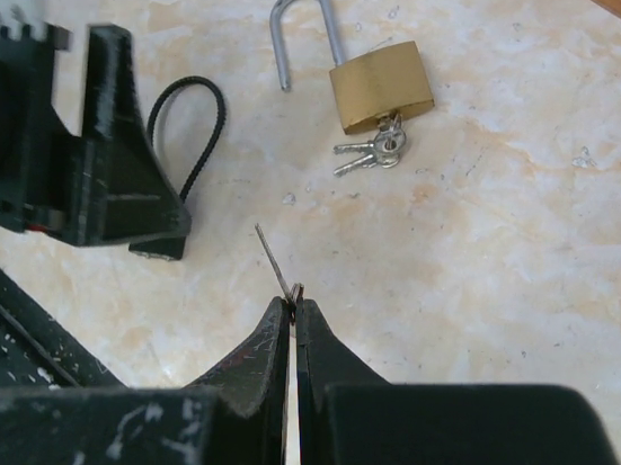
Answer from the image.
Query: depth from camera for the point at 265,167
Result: 30.1cm
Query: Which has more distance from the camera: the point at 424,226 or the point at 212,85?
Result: The point at 212,85
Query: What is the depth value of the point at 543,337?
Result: 22.9cm
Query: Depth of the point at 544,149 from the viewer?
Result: 25.2cm
